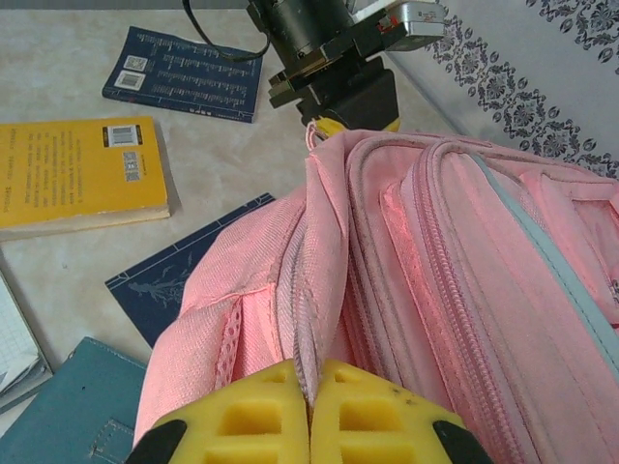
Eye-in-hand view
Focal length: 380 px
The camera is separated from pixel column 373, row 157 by 0.182 meters.
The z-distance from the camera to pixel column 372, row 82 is 0.265 meters.
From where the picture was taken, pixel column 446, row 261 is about 0.150 meters away.
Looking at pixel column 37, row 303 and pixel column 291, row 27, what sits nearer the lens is pixel column 291, row 27.
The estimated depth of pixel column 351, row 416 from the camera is 0.071 meters.
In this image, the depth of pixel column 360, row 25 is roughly 0.231 meters.
